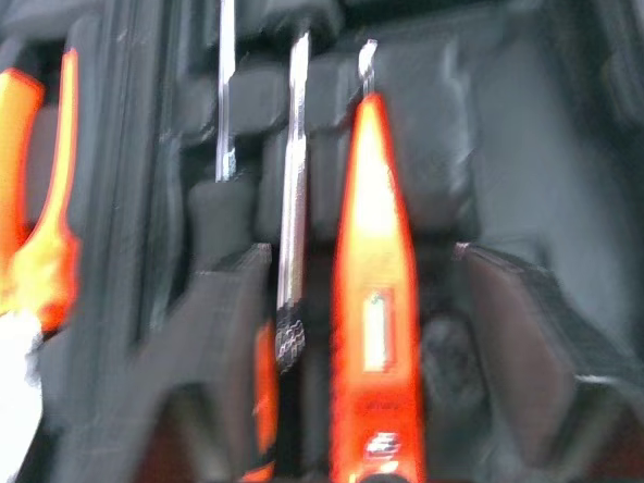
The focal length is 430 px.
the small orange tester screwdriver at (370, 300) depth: 10 centimetres
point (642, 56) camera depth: 9 centimetres
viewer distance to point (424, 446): 9 centimetres
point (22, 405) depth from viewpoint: 12 centimetres
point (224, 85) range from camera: 13 centimetres
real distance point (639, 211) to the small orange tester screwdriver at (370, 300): 6 centimetres
